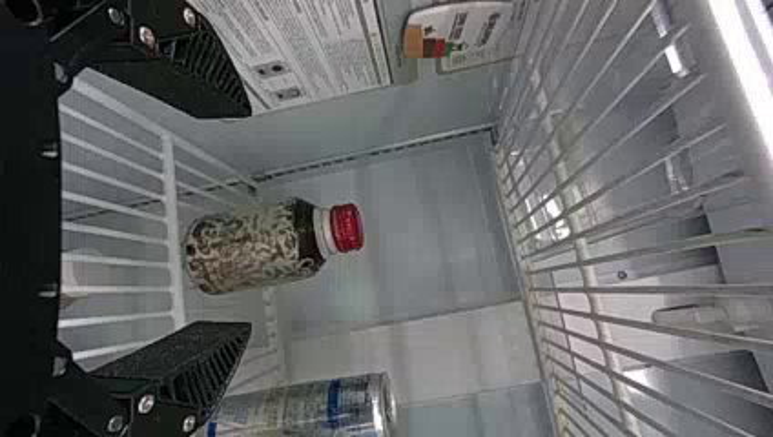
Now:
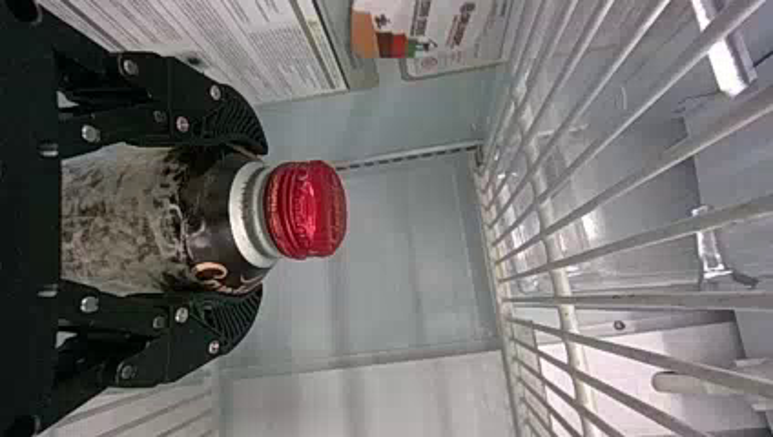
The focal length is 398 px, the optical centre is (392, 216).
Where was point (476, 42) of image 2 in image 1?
[498, 41]
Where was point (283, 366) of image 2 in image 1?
[334, 326]
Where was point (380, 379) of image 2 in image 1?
[419, 331]
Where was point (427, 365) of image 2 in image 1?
[459, 316]
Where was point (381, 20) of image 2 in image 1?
[429, 30]
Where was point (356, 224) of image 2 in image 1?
[389, 201]
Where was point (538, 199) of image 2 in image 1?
[554, 163]
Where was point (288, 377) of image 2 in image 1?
[340, 334]
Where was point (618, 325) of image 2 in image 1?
[621, 274]
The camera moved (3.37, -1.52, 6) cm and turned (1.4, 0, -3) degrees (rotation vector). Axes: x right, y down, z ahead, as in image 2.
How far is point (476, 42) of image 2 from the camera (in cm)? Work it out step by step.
Match in image 1: (498, 41)
Lens distortion: small
With the camera's turn undone = (498, 41) rotated by (-1.4, 0, 3) degrees = (506, 58)
Parallax in x = 506 − 476 = 30 px
Pixels from centre = 506 − 392 = 114 px
Depth = (focal length × move right − pixels from centre × move ahead) / parallax = (398 × 3.37 − 114 × 6) / 30 = (1341.26 − 684) / 30 = 657.26 / 30 = 21.9 cm
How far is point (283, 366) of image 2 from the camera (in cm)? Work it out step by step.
Match in image 1: (334, 326)
Lens distortion: small
With the camera's turn undone = (334, 326) rotated by (-1.4, 0, 3) degrees = (328, 333)
Parallax in x = 328 − 283 = 45 px
Pixels from centre = 328 − 392 = -64 px
Depth = (focal length × move right − pixels from centre × move ahead) / parallax = (398 × 3.37 − (-64) × 6) / 45 = (1341.26 − (-384)) / 45 = 1725.26 / 45 = 38.3 cm
